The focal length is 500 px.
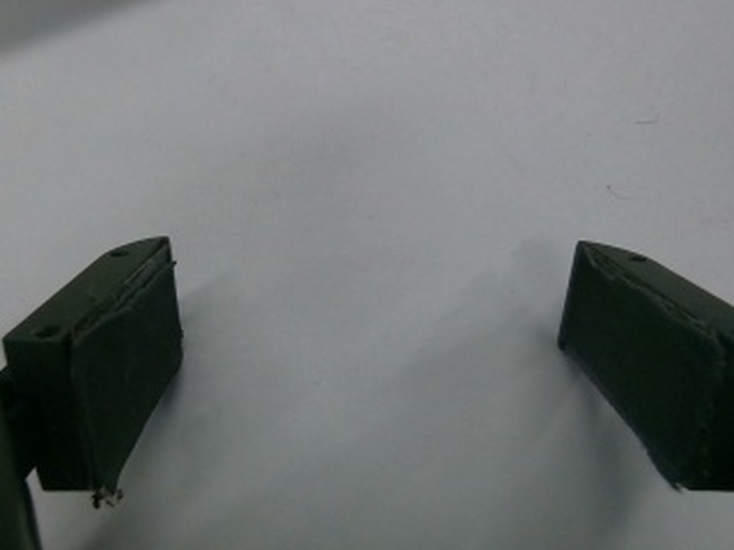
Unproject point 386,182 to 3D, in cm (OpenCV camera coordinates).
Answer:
(0.5, -2.3, 12.2)

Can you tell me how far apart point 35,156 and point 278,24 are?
0.250 feet

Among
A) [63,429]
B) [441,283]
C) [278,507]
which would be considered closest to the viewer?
[63,429]

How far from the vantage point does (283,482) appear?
9.1 cm

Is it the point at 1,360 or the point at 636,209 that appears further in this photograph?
the point at 636,209

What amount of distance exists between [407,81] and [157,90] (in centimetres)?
6.8

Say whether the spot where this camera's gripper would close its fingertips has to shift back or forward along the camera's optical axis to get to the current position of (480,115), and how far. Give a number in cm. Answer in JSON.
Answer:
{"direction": "forward", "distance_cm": 2.2}

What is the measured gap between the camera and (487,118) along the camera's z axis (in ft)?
0.44

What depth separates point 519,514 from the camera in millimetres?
92

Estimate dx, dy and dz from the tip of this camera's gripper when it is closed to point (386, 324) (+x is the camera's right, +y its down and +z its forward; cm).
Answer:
(0.0, 0.8, -0.6)

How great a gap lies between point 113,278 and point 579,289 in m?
0.08

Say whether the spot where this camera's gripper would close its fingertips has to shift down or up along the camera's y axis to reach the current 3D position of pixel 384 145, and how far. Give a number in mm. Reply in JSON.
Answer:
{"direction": "up", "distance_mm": 35}

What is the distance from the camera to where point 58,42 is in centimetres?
13.5

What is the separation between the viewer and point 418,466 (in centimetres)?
9.4

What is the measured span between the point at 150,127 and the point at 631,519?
13.7 centimetres

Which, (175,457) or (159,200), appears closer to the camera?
(175,457)

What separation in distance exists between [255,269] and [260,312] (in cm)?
1.0

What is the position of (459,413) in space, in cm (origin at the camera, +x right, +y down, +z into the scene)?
(1.8, 2.7, 9.9)

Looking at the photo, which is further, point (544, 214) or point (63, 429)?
point (544, 214)

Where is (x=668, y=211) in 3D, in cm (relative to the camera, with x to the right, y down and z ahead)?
(7.3, -1.5, 12.4)

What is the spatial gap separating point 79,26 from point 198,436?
0.12 meters

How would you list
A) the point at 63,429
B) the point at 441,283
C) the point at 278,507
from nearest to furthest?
the point at 63,429 → the point at 278,507 → the point at 441,283

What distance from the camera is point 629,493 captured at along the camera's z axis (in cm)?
9.5

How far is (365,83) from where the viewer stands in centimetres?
13.6

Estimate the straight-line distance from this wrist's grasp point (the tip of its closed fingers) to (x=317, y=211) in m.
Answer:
0.02

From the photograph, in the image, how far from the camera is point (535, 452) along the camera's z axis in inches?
3.82

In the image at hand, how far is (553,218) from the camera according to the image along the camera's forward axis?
12.1cm
